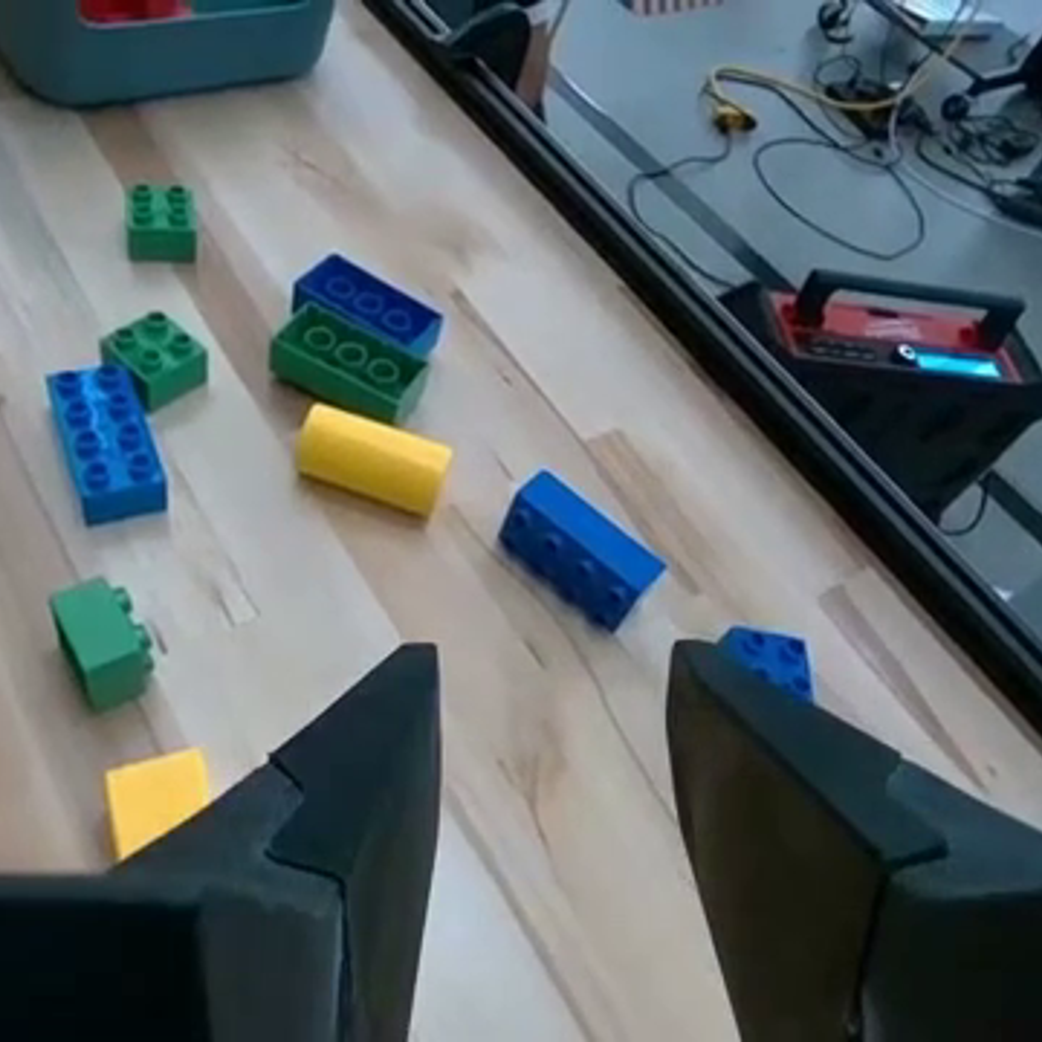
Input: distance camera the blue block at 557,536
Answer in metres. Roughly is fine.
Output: 0.37 metres.
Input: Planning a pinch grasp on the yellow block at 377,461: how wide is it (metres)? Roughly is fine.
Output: 0.03 metres.
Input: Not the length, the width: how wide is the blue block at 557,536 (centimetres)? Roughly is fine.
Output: 3 centimetres.
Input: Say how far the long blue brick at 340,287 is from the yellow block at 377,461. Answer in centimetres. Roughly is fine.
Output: 11 centimetres.
